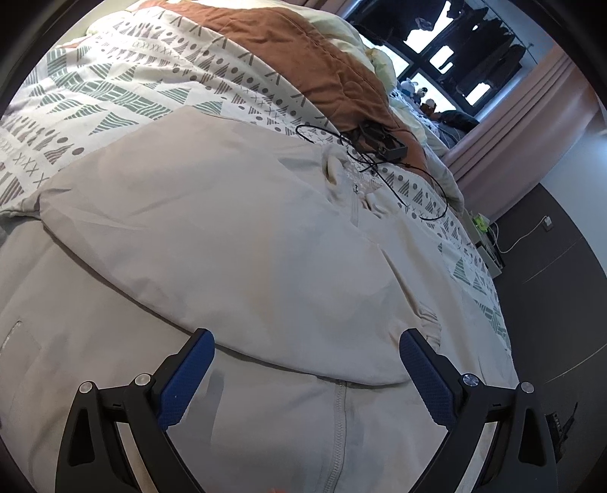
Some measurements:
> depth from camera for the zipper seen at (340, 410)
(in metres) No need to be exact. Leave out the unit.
0.16
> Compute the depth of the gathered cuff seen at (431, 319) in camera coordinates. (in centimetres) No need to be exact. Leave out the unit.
26
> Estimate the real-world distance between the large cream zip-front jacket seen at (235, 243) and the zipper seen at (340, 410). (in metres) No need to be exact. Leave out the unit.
0.16
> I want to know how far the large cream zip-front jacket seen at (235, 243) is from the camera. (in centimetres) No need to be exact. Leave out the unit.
20
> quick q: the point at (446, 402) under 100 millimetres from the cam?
yep
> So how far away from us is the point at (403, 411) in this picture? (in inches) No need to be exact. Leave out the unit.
7
